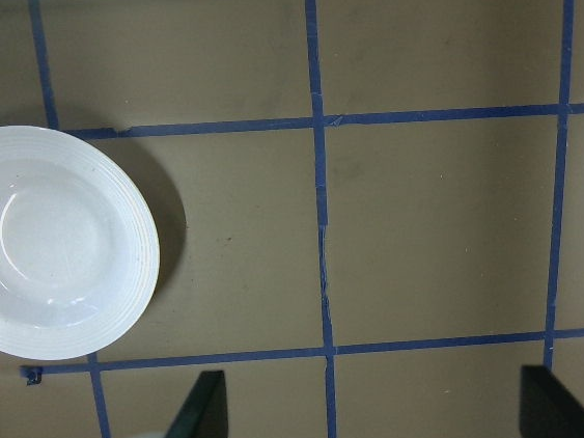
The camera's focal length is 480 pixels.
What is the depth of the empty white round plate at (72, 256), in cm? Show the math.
True size: about 21.2 cm
Edges: (79, 139), (79, 356)
Size in pixels = 356 - 139 = 217 px
Depth = focal length * true size / size in pixels = 480 * 21.2 / 217 = 46.9 cm
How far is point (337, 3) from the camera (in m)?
0.435
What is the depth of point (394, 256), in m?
0.491
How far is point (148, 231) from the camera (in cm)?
44.0
